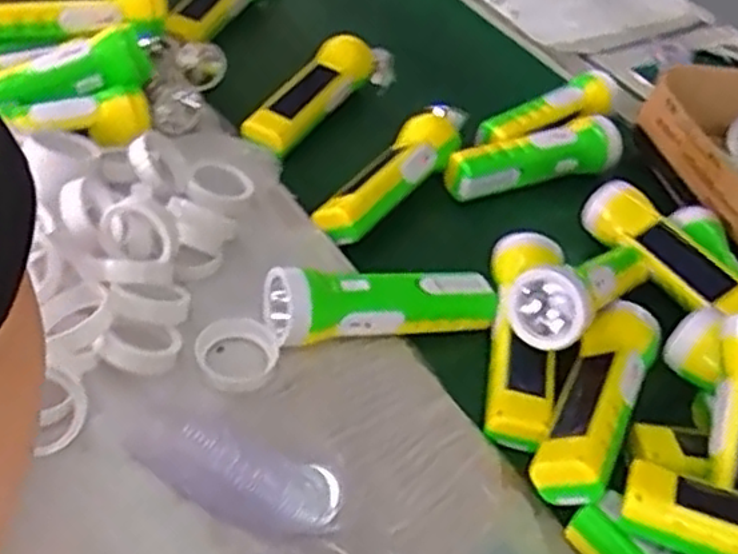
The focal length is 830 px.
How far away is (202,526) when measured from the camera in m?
0.46

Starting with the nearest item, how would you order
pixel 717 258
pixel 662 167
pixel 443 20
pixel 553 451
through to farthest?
pixel 553 451 → pixel 717 258 → pixel 662 167 → pixel 443 20

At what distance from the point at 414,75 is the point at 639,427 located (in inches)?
24.72

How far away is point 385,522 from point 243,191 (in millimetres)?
264

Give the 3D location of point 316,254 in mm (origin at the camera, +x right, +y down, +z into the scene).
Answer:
(-39, -17, 616)

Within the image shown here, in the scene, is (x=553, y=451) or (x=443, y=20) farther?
(x=443, y=20)

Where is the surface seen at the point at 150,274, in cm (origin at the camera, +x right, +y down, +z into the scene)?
(-14.2, -0.2, 53.7)

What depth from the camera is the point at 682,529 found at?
45.2 centimetres

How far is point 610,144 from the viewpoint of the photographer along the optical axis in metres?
0.71

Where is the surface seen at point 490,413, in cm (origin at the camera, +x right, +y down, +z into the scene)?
(7.7, 8.6, 52.9)

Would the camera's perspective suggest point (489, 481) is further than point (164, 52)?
No

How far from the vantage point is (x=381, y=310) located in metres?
0.55

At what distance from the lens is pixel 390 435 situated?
52.1 centimetres

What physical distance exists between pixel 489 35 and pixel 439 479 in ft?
1.71

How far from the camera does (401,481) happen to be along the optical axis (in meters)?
0.50

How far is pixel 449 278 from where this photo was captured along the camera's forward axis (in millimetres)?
585

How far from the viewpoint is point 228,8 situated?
0.74m

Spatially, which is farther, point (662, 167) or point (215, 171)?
point (662, 167)

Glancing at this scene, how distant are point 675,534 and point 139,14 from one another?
0.51 metres

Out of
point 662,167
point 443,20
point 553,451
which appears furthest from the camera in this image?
point 443,20

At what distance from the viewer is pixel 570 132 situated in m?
0.69

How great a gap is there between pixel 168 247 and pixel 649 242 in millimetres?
356

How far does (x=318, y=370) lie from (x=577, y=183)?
1.020 ft
